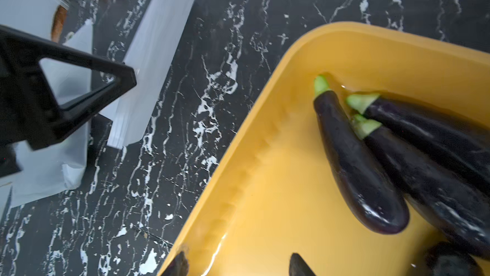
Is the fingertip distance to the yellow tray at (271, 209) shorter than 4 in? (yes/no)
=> no
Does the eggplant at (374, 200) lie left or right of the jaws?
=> right
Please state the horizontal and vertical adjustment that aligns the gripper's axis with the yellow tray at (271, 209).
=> right: 3.9 cm, down: 7.0 cm
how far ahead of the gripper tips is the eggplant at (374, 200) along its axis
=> about 6.2 cm
